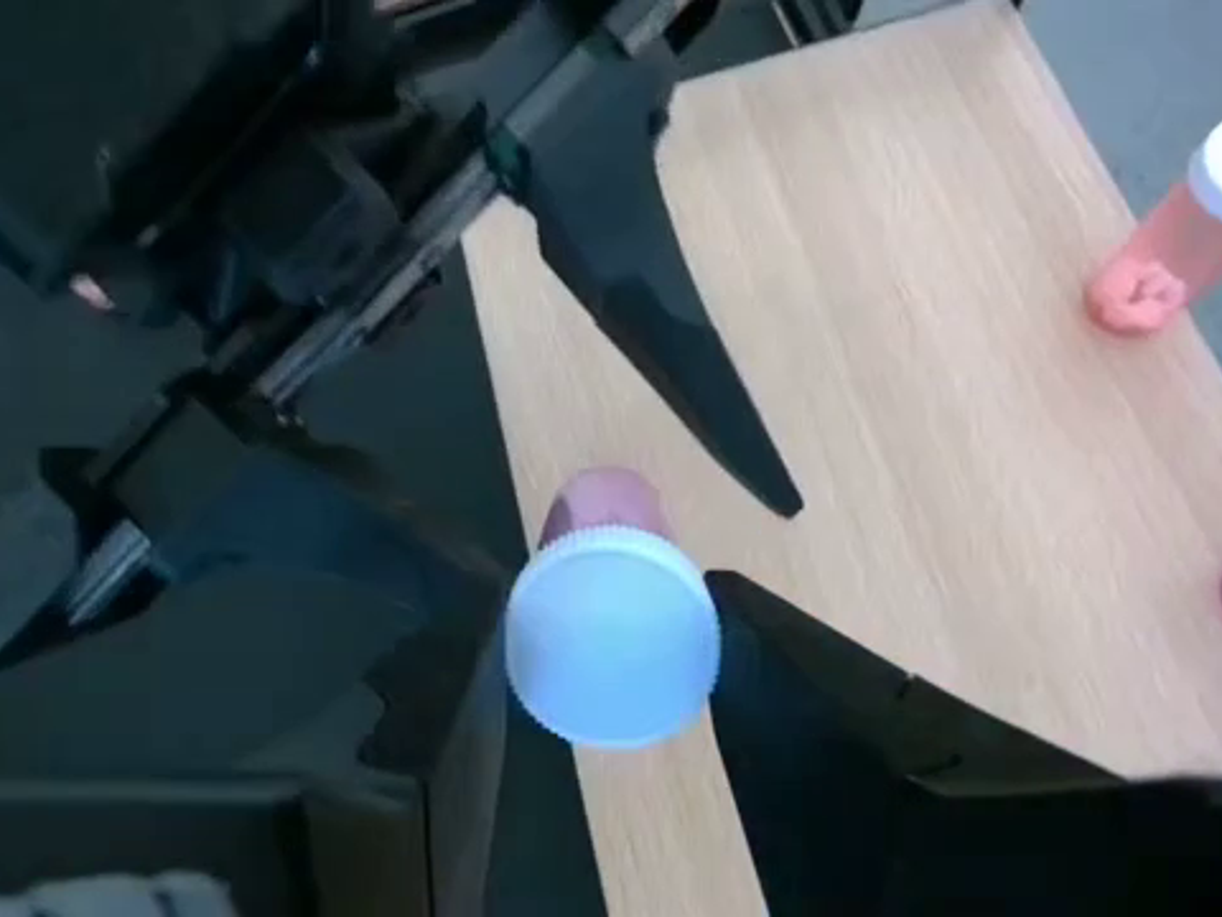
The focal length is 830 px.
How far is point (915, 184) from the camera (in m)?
0.256
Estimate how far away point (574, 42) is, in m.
0.142
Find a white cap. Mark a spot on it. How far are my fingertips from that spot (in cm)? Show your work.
Where the fingertips would meet: pixel (600, 604), depth: about 10.9 cm
White cap: pixel (609, 610), depth: about 9.9 cm
Forward = object depth - fingertip depth = 9.9 - 10.9 = -1.0 cm
Right of the fingertips: about 0.0 cm
Down from the fingertips: about -0.1 cm
Total distance = sqrt(forward^2 + right^2 + down^2) = sqrt((-1.0)^2 + 0.0^2 + (-0.1)^2) = 1.0 cm
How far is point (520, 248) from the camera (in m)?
0.273
